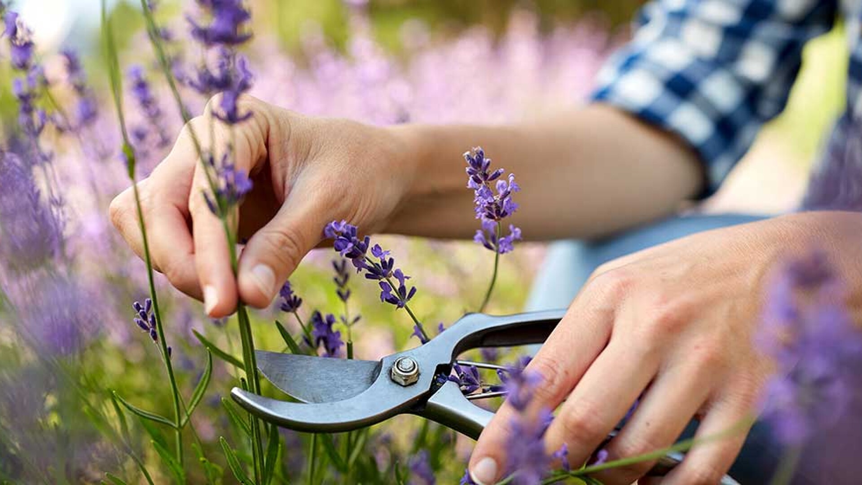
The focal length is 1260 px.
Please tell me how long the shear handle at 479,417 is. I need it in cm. I'd guess 13 centimetres.
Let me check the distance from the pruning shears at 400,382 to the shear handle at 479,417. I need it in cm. Just about 4 centimetres.
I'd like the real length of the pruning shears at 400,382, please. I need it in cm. My estimate is 19 centimetres.
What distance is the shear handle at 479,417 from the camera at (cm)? I'd say 46 centimetres.
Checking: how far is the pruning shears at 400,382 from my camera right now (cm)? Its depth is about 49 centimetres.
